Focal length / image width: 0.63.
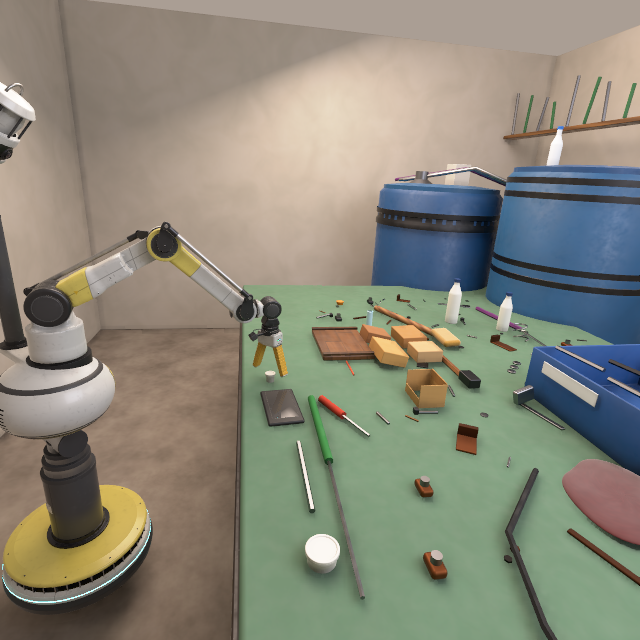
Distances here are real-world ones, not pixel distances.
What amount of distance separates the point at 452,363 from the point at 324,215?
2.559 m

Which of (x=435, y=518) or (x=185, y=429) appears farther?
(x=185, y=429)

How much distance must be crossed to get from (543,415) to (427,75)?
11.270ft

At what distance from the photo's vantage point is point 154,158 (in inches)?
141.16

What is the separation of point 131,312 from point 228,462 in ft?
7.653

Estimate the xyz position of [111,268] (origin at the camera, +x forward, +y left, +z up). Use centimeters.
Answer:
(124.2, 62.8, 15.5)

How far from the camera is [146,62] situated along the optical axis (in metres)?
3.348

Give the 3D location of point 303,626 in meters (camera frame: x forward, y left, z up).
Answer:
(0.737, 0.030, -0.548)

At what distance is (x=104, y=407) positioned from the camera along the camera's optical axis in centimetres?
130.2

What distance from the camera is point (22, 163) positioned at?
260.4cm

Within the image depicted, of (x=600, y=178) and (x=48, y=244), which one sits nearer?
(x=600, y=178)

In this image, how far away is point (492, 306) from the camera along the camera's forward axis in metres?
2.780

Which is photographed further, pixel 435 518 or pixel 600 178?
pixel 600 178

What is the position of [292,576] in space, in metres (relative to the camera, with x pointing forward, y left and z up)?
(0.828, 0.055, -0.515)

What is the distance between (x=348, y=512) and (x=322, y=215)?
3.342m

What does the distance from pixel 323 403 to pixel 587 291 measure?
1849 mm

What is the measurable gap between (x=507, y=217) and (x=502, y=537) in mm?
2248

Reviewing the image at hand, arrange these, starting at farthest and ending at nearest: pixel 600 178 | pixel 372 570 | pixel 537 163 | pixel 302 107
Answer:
1. pixel 537 163
2. pixel 302 107
3. pixel 600 178
4. pixel 372 570

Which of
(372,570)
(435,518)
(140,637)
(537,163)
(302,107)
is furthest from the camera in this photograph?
(537,163)

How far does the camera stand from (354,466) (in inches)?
45.52

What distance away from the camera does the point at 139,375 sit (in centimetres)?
316.3

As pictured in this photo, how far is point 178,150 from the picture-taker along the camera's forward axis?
3.597m

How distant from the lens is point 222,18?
3339 millimetres
